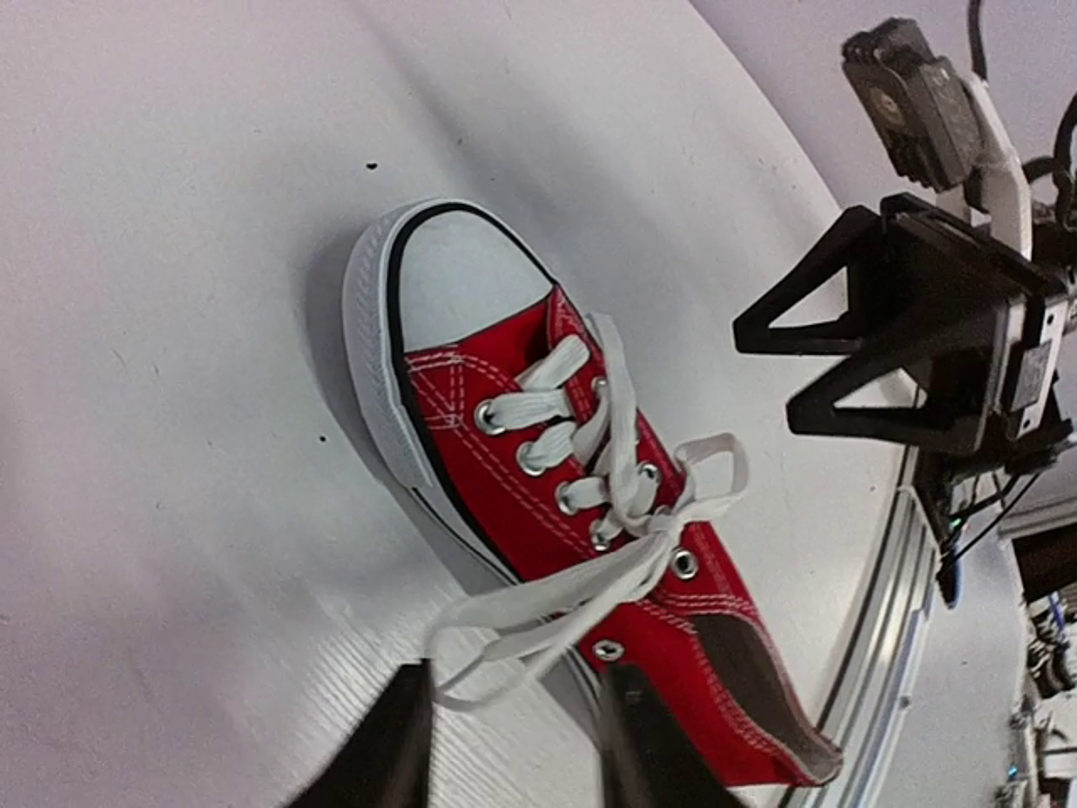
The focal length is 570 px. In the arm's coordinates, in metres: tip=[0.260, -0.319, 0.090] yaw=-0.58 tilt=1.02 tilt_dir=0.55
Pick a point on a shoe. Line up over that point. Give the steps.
Shoe: pixel (498, 396)
Where the gripper would land: (367, 661)
Error right in the picture ~ 0.016 m
Error up in the picture ~ 0.075 m
Picture right, in the arm's axes = (cos(yaw), sin(yaw)) = (cos(-0.58), sin(-0.58)) = (0.836, -0.548)
Picture up, in the arm's axes = (-sin(yaw), cos(yaw)) = (0.548, 0.836)
Move = error right * picture right + error up * picture up = 0.016 * (0.836, -0.548) + 0.075 * (0.548, 0.836) = (0.054, 0.054) m
Goal = tip + move = (0.260, -0.319) + (0.054, 0.054) = (0.314, -0.265) m
Length of the move = sqrt(0.054**2 + 0.054**2) = 0.076 m
Lined up before moving (within 0.02 m)? 0.076 >= 0.02, so no
